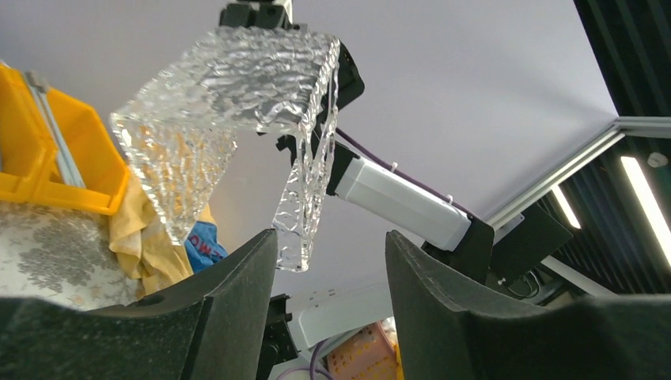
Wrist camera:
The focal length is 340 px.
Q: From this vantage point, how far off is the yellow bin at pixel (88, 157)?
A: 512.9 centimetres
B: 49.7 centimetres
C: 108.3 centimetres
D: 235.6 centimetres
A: B
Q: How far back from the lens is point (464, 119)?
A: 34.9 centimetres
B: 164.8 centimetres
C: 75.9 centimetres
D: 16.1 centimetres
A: C
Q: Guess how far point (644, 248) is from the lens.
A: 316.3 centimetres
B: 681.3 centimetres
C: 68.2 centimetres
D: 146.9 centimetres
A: A
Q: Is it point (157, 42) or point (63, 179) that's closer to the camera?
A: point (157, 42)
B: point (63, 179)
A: B
